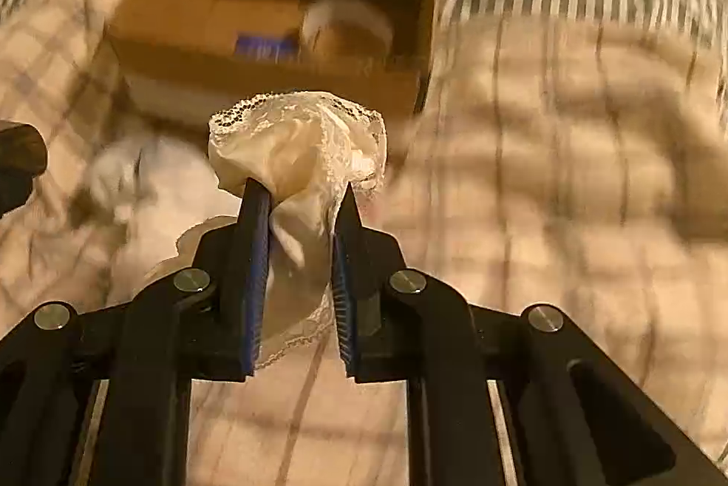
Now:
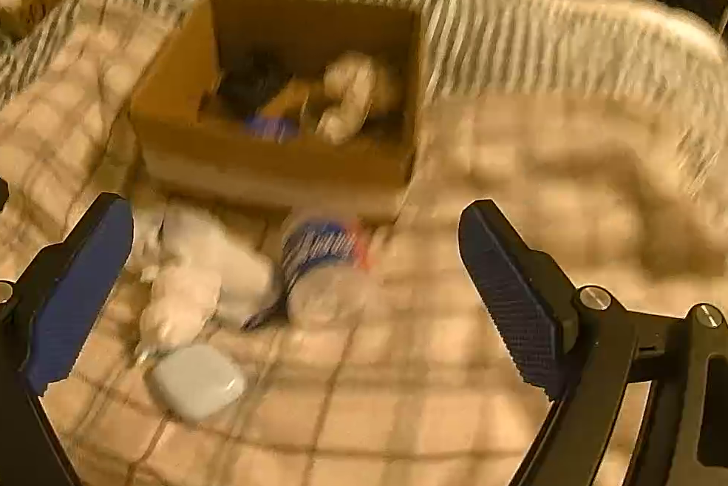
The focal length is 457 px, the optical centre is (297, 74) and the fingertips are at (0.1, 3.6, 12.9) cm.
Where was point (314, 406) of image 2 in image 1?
[300, 376]
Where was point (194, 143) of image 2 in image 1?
[180, 64]
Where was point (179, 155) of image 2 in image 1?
[164, 78]
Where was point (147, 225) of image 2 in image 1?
[123, 158]
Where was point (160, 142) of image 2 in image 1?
[141, 64]
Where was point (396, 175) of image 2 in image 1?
[406, 102]
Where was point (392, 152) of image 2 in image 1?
[401, 75]
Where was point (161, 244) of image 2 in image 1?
[137, 179]
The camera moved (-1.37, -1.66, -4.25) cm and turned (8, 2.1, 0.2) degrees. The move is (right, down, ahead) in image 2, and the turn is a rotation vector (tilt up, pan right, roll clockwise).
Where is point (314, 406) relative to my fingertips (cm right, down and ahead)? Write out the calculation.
Match in image 1: (300, 376)
Lens distortion: too large to triangulate
Estimated depth ≈ 20.7 cm
Right of the camera ≈ 1.0 cm
Down from the camera ≈ 18.7 cm
From the fingertips = (right, down, depth) - fingertips = (1.0, 18.7, 20.7) - (0.1, 3.6, 12.9) = (0.9, 15.1, 7.8) cm
Between the fingers? no
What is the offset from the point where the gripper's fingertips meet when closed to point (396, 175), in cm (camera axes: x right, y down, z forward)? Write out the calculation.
Match in image 1: (406, 102)
Lens distortion: small
Corrected for the turn = (406, 102) rotated by (-8, -2.1, -0.2) degrees = (390, 166)
Shift in y = 166 - 175 = -9 px, too small to triangulate
Estimated depth ≈ 31.0 cm
Right of the camera ≈ 7.0 cm
Down from the camera ≈ 7.1 cm
From the fingertips = (right, down, depth) - fingertips = (7.0, 7.1, 31.0) - (0.1, 3.6, 12.9) = (6.9, 3.5, 18.1) cm
Between the fingers? no
